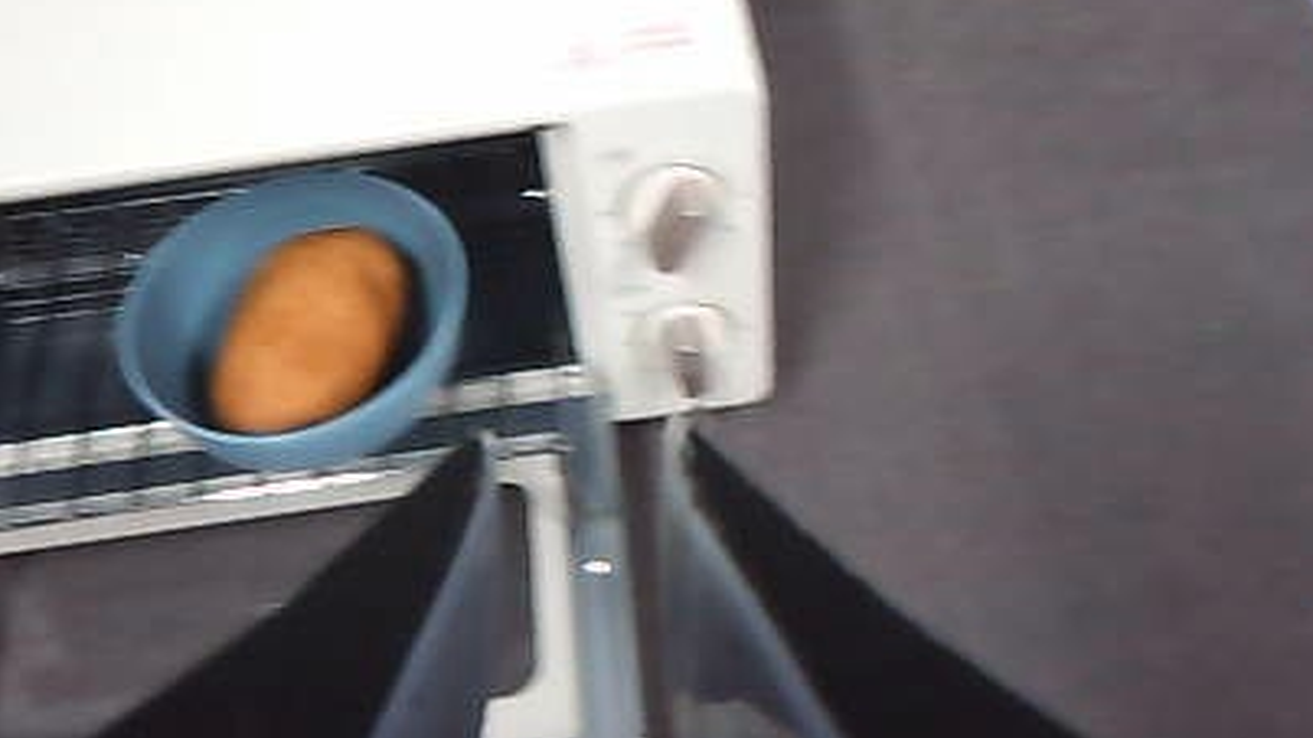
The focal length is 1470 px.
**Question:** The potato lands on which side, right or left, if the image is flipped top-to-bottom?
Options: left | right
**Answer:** left

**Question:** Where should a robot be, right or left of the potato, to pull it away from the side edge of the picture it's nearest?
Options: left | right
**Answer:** right

